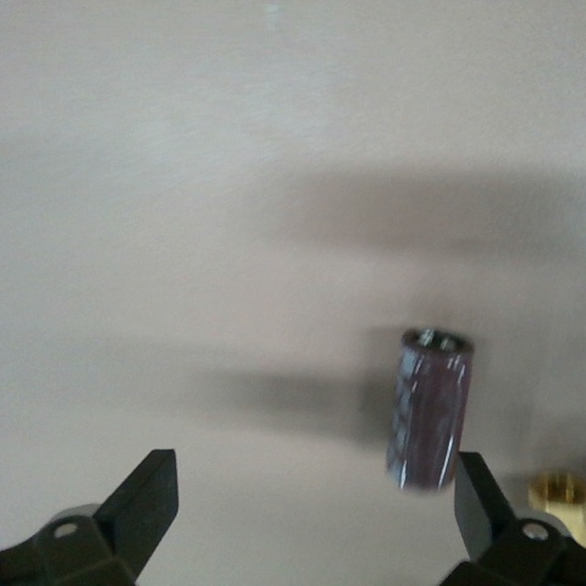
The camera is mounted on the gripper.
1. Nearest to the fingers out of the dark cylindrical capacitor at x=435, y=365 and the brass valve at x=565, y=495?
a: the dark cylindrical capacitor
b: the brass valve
a
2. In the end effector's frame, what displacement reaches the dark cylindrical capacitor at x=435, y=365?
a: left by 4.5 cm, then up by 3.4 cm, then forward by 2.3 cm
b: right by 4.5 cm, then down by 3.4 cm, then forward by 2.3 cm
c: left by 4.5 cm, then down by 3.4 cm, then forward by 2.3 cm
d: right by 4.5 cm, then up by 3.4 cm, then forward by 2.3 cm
d
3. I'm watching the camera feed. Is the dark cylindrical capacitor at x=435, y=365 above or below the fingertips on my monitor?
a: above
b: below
a
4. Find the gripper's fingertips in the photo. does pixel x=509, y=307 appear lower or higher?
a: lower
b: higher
b
